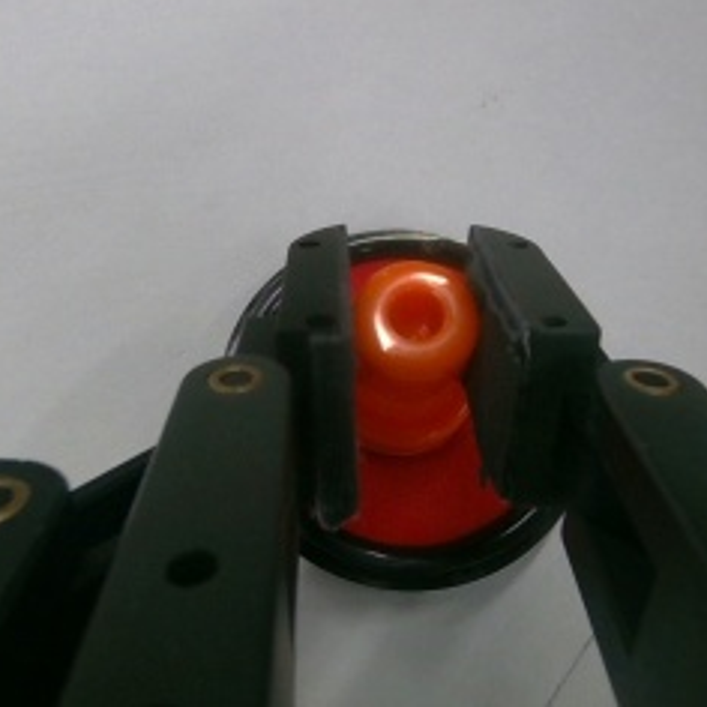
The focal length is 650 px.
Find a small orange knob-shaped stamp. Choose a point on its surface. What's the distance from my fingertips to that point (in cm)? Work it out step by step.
Where the fingertips would meet: at (391, 319), depth ≈ 10.8 cm
Small orange knob-shaped stamp: at (411, 307), depth ≈ 10.2 cm
Forward = object depth - fingertip depth = 10.2 - 10.8 = -0.6 cm
Right of the fingertips ≈ 0.3 cm
Down from the fingertips ≈ -0.2 cm
Total distance = √(forward² + right² + down²) = √((-0.6)² + 0.3² + (-0.2)²) = 0.7 cm
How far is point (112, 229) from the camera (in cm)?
14.0
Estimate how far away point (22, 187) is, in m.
0.14
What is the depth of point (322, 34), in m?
0.17
